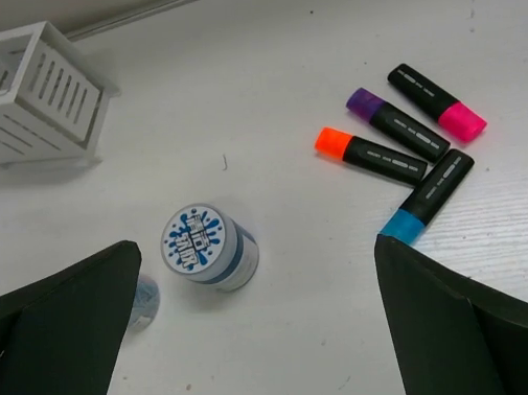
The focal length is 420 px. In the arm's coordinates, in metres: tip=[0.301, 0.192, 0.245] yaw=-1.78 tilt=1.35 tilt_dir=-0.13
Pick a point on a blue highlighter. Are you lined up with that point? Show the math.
Blue highlighter: at (422, 204)
Going straight down, the gripper lands at: (360, 332)
Offset right in the image ≈ 0.066 m
Offset up in the image ≈ 0.096 m
Image right, in the arm's axes = (cos(yaw), sin(yaw)) = (cos(-1.78), sin(-1.78)) = (-0.208, -0.978)
Image up, in the arm's axes = (-sin(yaw), cos(yaw)) = (0.978, -0.208)
Move = offset right · image right + offset up · image up = 0.066 · (-0.208, -0.978) + 0.096 · (0.978, -0.208) = (0.080, -0.085) m
Target = tip + move = (0.301, 0.192) + (0.080, -0.085) = (0.381, 0.107) m
Distance to move = √(0.080² + (-0.085)²) = 0.117 m
Lined up (within 0.02 m)? 0.117 ≥ 0.02, so no
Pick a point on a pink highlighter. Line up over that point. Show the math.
Pink highlighter: at (430, 97)
Going straight down, the gripper lands at: (360, 332)
Offset right in the image ≈ 0.090 m
Offset up in the image ≈ 0.199 m
Image right, in the arm's axes = (cos(yaw), sin(yaw)) = (cos(-1.78), sin(-1.78)) = (-0.208, -0.978)
Image up, in the arm's axes = (-sin(yaw), cos(yaw)) = (0.978, -0.208)
Move = offset right · image right + offset up · image up = 0.090 · (-0.208, -0.978) + 0.199 · (0.978, -0.208) = (0.176, -0.129) m
Target = tip + move = (0.301, 0.192) + (0.176, -0.129) = (0.477, 0.063) m
Distance to move = √(0.176² + (-0.129)²) = 0.218 m
Lined up before the move (within 0.02 m)? 0.218 ≥ 0.02, so no
